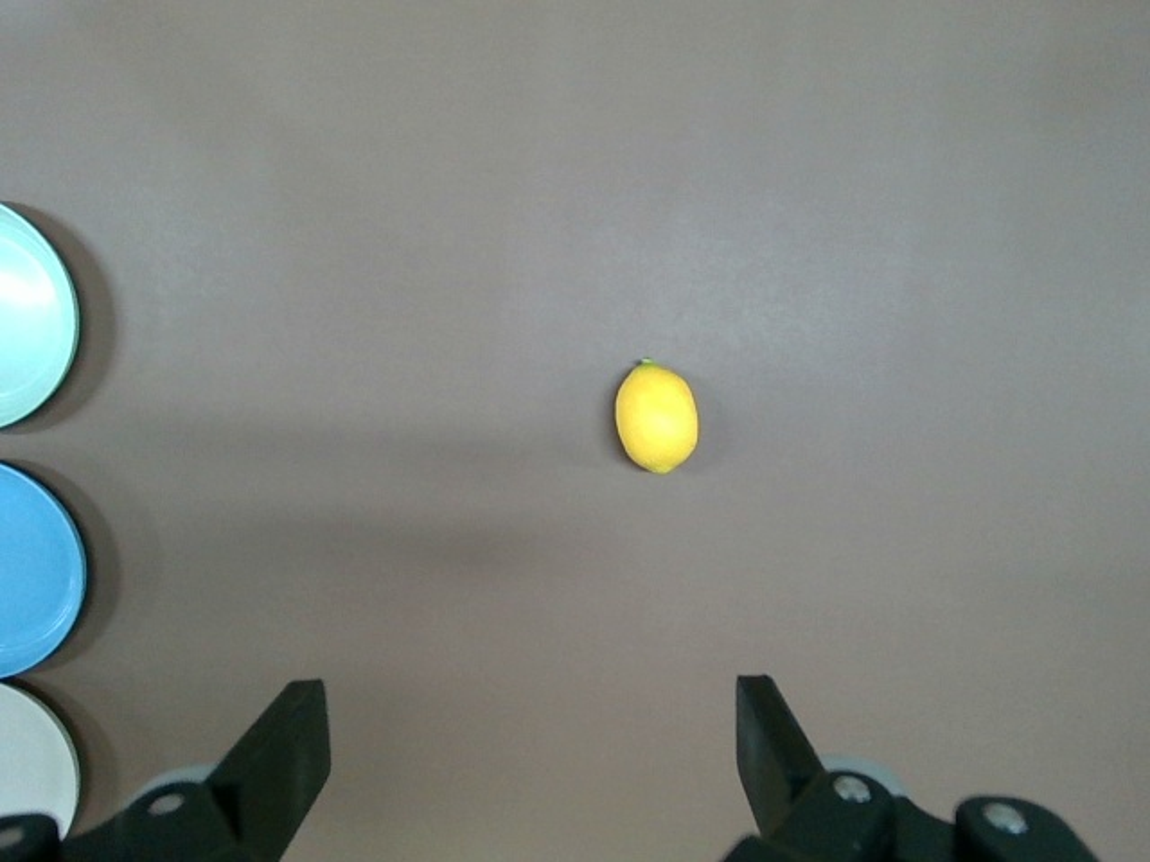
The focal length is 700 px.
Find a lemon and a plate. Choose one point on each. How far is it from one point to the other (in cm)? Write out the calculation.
Lemon: at (656, 417), depth ~ 53.5 cm
Plate: at (42, 548), depth ~ 61.6 cm
Gap in the image plane ~ 55.2 cm
Depth gap = 61.6 - 53.5 = 8.1 cm
Straight-line distance = sqrt(gap in the image plane**2 + depth gap**2) = sqrt(55.2**2 + 8.1**2) = 55.8 cm
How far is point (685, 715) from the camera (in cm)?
61.9
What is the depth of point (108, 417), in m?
0.604
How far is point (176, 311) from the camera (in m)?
0.591
